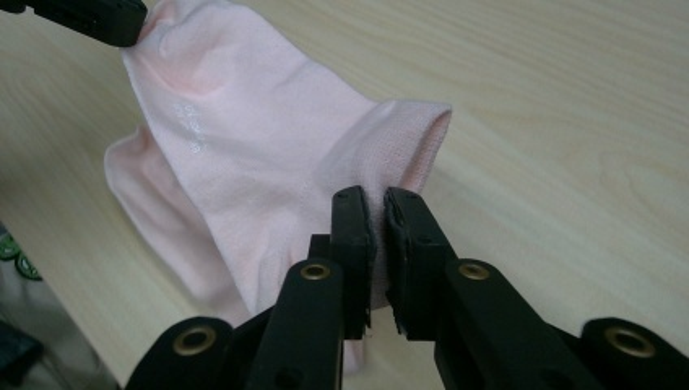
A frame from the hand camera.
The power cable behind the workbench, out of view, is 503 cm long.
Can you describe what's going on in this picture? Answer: A black gripper in the foreground is pinching the edge of a pale pink fabric item that looks like a sock, above a light wood-look table. Another black tool touches the fabric at the upper left, and more pink fabric lies beneath it. Beyond the table's edge at the lower left, there are some darker items and a bit of green.
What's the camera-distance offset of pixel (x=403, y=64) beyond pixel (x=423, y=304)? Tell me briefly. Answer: Depth difference is 16.4 cm.
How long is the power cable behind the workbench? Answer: The power cable behind the workbench is 503 cm long.
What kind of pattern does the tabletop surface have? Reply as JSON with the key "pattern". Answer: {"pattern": "wood grain"}
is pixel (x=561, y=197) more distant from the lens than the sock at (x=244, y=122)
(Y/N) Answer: Y
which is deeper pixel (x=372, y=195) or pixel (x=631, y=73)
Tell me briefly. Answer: My answer is pixel (x=631, y=73).
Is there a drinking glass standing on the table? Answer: No, there is no drinking glass on the table.
